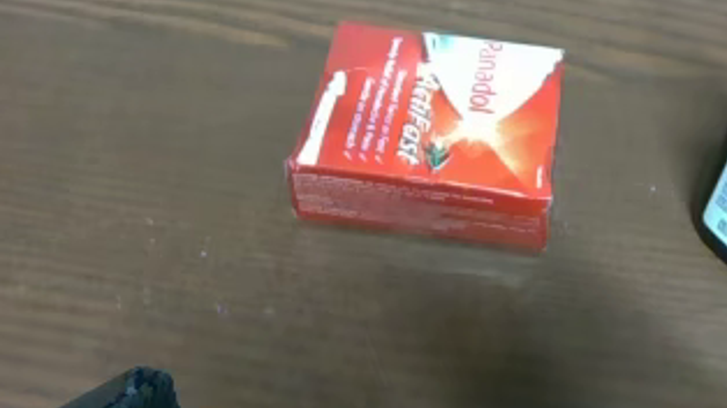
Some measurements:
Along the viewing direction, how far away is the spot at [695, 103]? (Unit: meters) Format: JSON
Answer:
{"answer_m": 0.289}
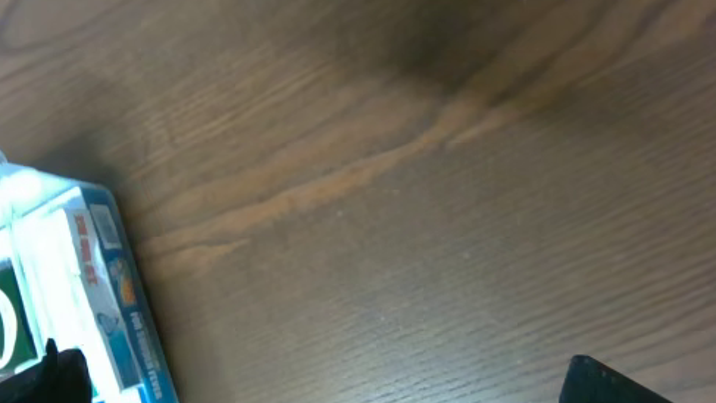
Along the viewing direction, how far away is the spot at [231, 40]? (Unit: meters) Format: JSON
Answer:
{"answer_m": 0.325}
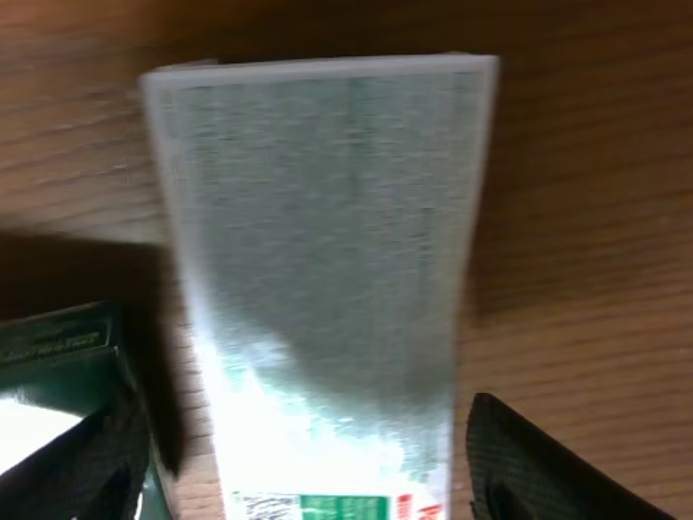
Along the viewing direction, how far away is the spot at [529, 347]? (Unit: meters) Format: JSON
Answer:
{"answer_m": 0.121}
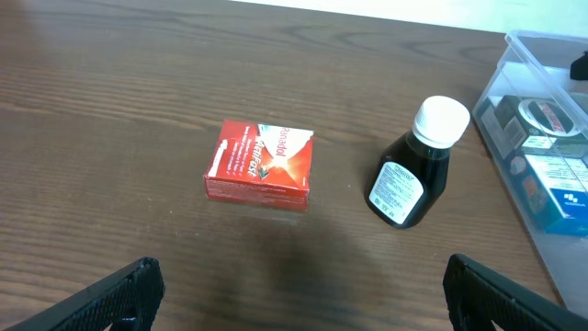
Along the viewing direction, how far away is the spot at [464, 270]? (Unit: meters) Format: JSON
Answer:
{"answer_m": 0.081}
